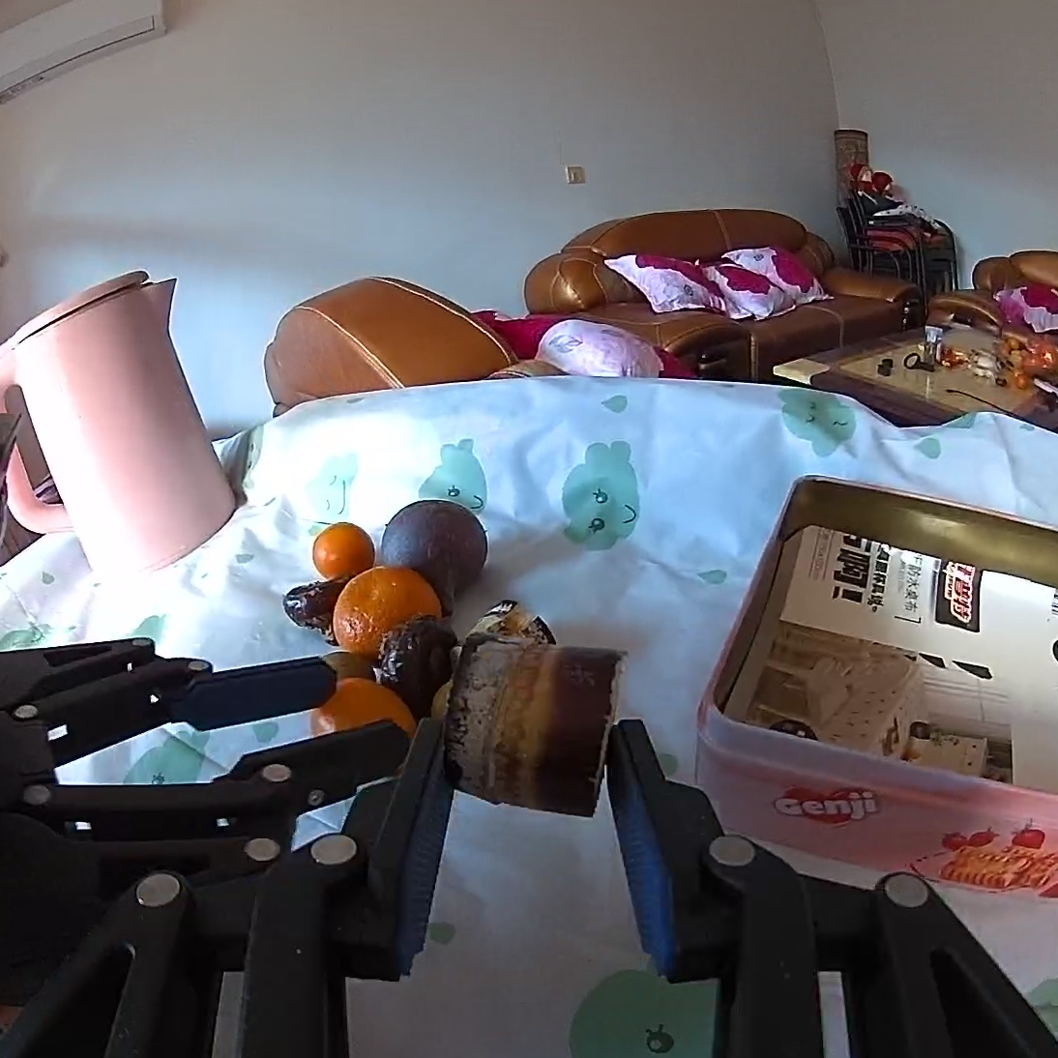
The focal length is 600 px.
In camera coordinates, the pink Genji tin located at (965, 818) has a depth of 11.5 centimeters.
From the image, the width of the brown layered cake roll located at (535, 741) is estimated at 3.1 centimeters.
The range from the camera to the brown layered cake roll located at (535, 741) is 10.4 centimeters.
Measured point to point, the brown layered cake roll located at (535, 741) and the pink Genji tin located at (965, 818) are 11.9 centimeters apart.
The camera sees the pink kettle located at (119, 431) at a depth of 34.2 centimeters.
